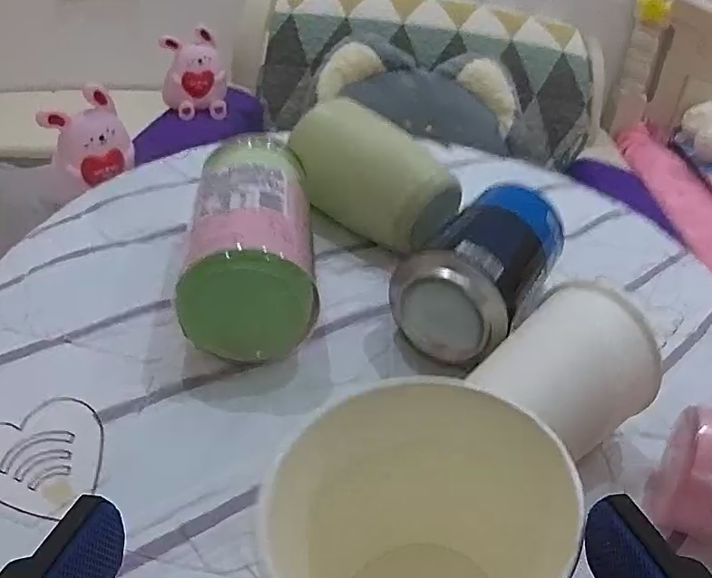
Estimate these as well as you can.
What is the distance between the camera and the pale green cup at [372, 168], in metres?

Somewhere near 0.340 metres.

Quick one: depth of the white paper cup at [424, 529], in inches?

Looks like 6.8 inches.

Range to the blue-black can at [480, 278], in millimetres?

Close to 252 millimetres.

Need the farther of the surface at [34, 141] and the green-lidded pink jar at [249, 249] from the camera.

The surface at [34, 141] is farther.

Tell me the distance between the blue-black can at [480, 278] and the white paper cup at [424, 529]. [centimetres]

roughly 12.1 centimetres

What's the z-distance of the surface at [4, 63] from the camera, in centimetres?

The surface at [4, 63] sits about 126.6 centimetres away.

